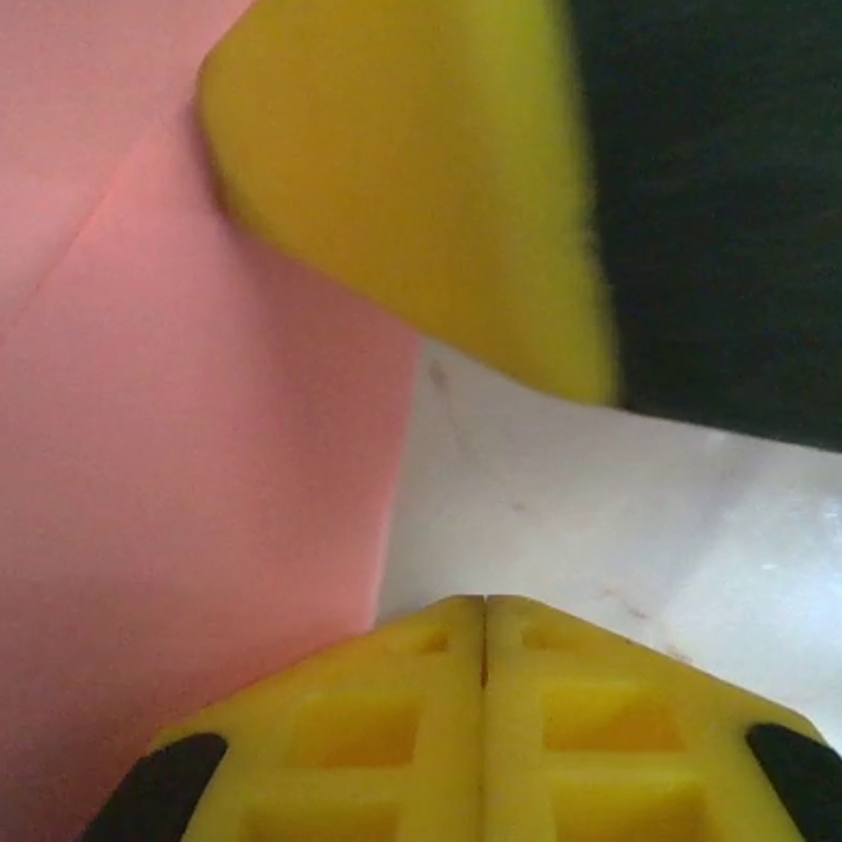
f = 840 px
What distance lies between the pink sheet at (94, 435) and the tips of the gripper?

48 mm.

